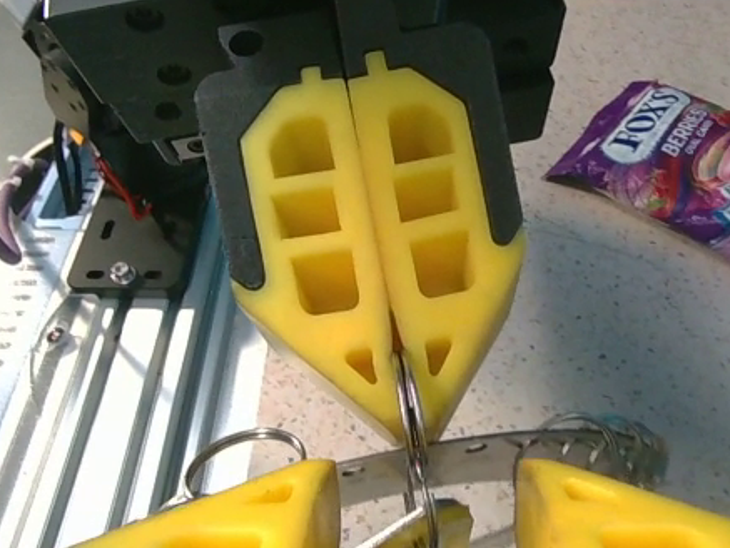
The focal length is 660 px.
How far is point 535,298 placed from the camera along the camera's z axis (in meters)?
0.388

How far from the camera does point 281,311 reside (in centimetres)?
11.1

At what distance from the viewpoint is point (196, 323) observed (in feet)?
1.290

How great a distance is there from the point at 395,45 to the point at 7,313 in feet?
1.198

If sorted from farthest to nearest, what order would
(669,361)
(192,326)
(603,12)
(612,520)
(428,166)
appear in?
(603,12), (192,326), (669,361), (428,166), (612,520)

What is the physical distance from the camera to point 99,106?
35.6 centimetres

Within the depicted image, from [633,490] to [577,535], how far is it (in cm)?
1.4

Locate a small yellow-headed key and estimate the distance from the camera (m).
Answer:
(416, 537), 0.112 m

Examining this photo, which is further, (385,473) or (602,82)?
(602,82)

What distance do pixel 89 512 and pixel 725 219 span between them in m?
0.386

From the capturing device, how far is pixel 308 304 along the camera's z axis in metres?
0.119

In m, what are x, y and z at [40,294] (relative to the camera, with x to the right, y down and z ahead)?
(-0.194, 0.012, 0.408)

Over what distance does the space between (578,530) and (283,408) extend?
0.298 meters

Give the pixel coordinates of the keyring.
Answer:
[415,423]

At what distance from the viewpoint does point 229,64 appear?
135 mm

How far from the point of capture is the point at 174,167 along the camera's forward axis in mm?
419

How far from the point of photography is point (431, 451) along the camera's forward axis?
11.1 centimetres

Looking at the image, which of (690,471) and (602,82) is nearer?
(690,471)

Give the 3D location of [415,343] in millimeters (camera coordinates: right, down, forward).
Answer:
(9, 12, 110)
